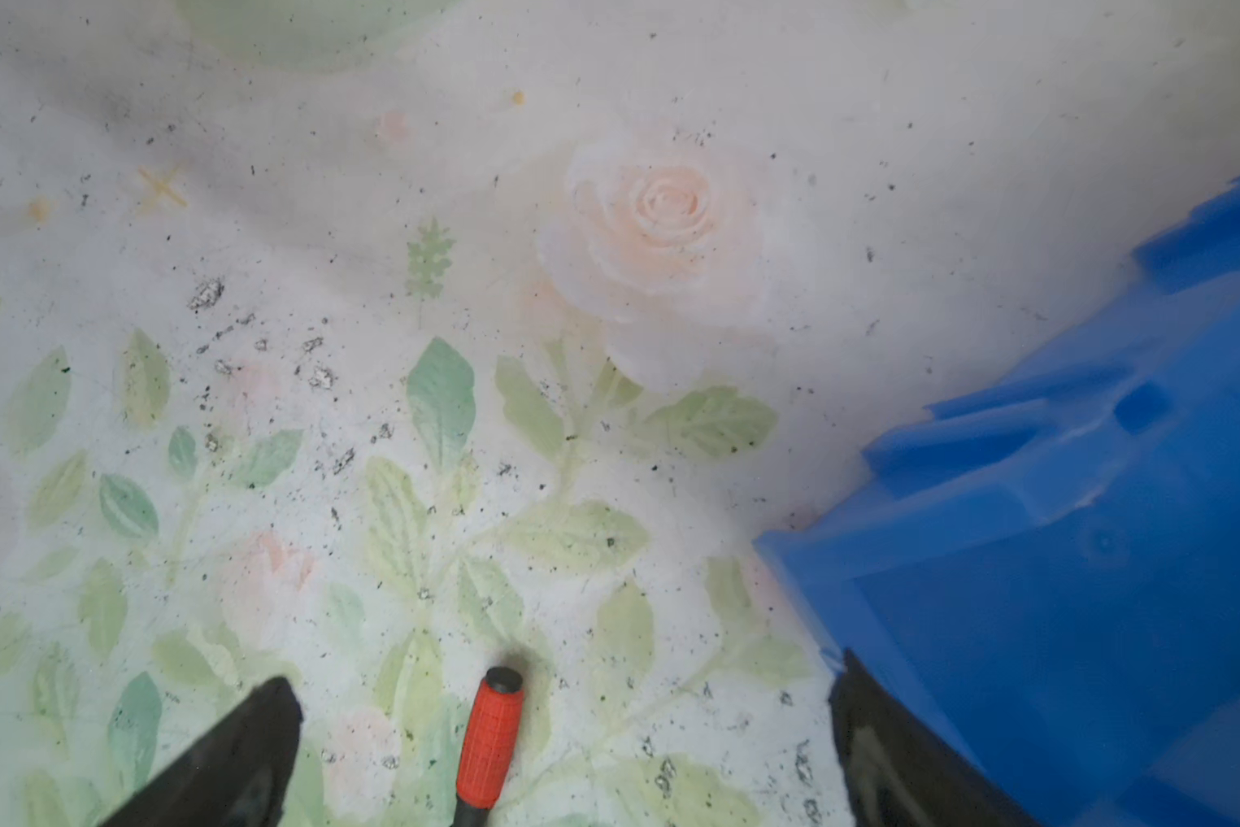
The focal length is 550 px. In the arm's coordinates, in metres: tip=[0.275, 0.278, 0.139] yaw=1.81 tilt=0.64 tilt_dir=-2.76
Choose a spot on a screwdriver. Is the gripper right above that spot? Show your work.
Screwdriver: at (496, 707)
Going straight down, the gripper lands at: (595, 578)
Error right in the image: about -0.037 m
Error up in the image: about -0.040 m
Image right, in the arm's axes = (cos(yaw), sin(yaw)) = (cos(1.81), sin(1.81)) = (-0.237, 0.972)
Image up, in the arm's axes = (-sin(yaw), cos(yaw)) = (-0.972, -0.237)
Move = error right * image right + error up * image up = -0.037 * (-0.237, 0.972) + (-0.040) * (-0.972, -0.237) = (0.048, -0.026) m
New position = tip + move = (0.275, 0.278) + (0.048, -0.026) = (0.323, 0.252) m
Length of the move = sqrt(0.048^2 + (-0.026)^2) = 0.055 m
Lined up (within 0.02 m)? 0.055 >= 0.02, so no
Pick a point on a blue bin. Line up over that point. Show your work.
Blue bin: at (1087, 568)
Going straight down, the gripper lands at: (595, 578)
Error right in the image: about 0.183 m
Error up in the image: about 0.007 m
Image right, in the arm's axes = (cos(yaw), sin(yaw)) = (cos(1.81), sin(1.81)) = (-0.237, 0.972)
Image up, in the arm's axes = (-sin(yaw), cos(yaw)) = (-0.972, -0.237)
Move = error right * image right + error up * image up = 0.183 * (-0.237, 0.972) + 0.007 * (-0.972, -0.237) = (-0.050, 0.176) m
New position = tip + move = (0.275, 0.278) + (-0.050, 0.176) = (0.225, 0.454) m
Length of the move = sqrt((-0.050)^2 + 0.176^2) = 0.183 m
Lined up already (within 0.02 m)? 0.183 >= 0.02, so no
